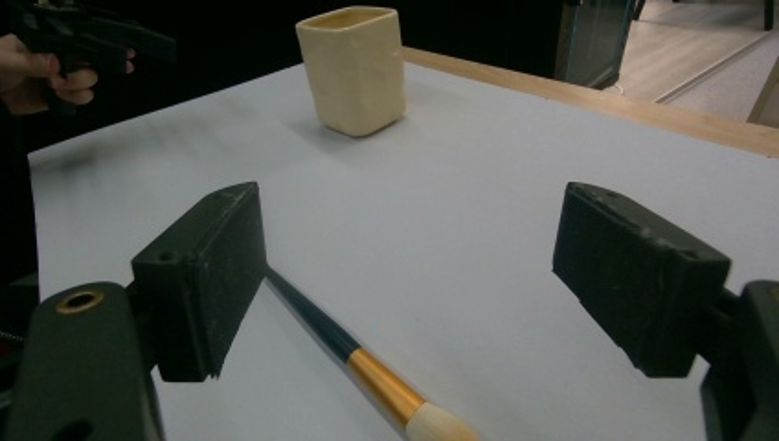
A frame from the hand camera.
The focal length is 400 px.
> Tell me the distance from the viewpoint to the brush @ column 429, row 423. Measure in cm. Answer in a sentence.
The depth of the brush @ column 429, row 423 is 17.3 cm.
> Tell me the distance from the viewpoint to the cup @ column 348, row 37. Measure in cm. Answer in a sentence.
The depth of the cup @ column 348, row 37 is 35.7 cm.
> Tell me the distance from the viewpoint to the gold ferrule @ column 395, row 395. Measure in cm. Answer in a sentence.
The depth of the gold ferrule @ column 395, row 395 is 18.7 cm.
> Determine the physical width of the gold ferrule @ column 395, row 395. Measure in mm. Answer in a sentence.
The gold ferrule @ column 395, row 395 is roughly 14 mm across.
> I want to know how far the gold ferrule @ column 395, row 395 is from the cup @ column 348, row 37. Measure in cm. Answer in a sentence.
distance from the gold ferrule @ column 395, row 395 to the cup @ column 348, row 37 is roughly 30.2 cm
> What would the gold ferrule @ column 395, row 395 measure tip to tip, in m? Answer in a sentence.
Lengthwise, the gold ferrule @ column 395, row 395 comes in at around 0.043 m.
